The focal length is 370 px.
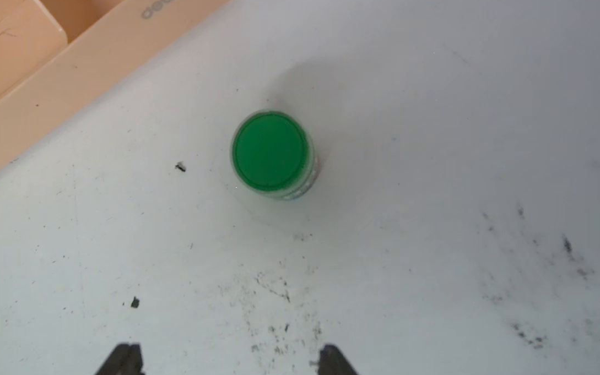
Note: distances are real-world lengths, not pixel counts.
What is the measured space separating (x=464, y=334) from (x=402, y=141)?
0.074 metres

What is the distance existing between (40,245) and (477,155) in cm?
23.2

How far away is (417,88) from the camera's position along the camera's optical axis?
17.7cm

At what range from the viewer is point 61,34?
0.517 feet

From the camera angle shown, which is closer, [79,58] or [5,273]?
[79,58]

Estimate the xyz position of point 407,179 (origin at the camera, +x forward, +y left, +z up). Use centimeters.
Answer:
(17.4, -4.4, 0.4)

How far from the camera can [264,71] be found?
0.617 feet

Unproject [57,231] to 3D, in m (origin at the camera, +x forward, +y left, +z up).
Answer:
(0.197, 0.143, -0.025)

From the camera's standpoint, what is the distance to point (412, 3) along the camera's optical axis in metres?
0.181

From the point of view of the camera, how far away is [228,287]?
0.180m

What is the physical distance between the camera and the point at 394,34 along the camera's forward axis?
0.181 m

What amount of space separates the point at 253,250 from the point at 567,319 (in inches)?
4.65

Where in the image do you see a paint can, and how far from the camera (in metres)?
[269,152], 0.148 metres

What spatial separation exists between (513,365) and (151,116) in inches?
7.44

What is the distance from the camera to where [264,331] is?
176 millimetres

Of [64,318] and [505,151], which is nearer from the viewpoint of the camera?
[505,151]

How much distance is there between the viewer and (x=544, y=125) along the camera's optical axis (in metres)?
0.169
